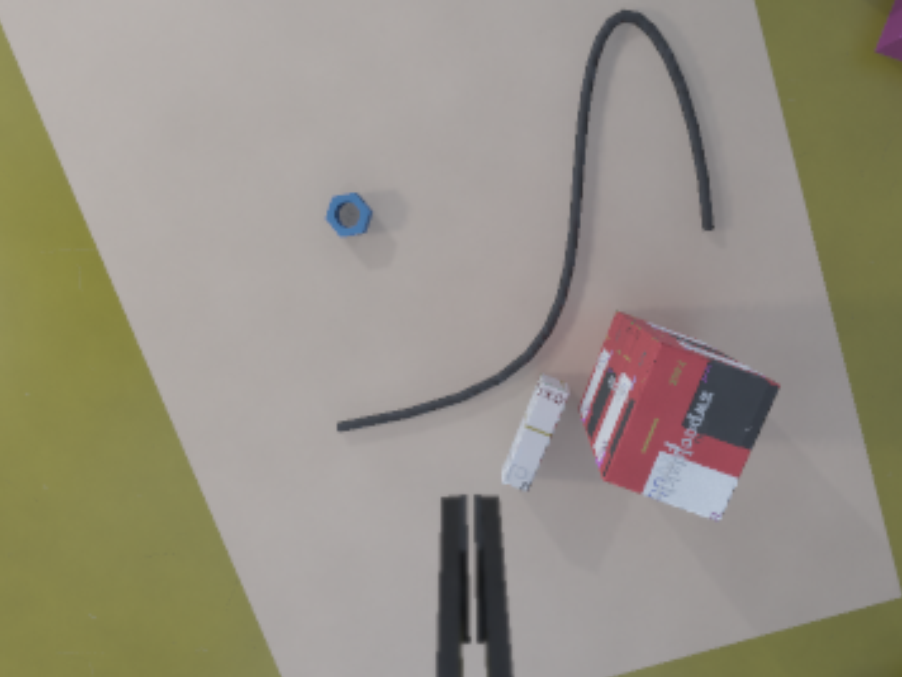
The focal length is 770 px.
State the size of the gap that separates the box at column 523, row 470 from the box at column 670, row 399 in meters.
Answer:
0.010 m
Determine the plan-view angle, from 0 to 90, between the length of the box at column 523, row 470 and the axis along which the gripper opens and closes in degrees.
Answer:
68°
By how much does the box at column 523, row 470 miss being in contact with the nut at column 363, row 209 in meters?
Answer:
0.113 m
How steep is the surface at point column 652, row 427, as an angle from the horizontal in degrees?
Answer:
0°
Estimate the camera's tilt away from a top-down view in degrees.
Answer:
9°
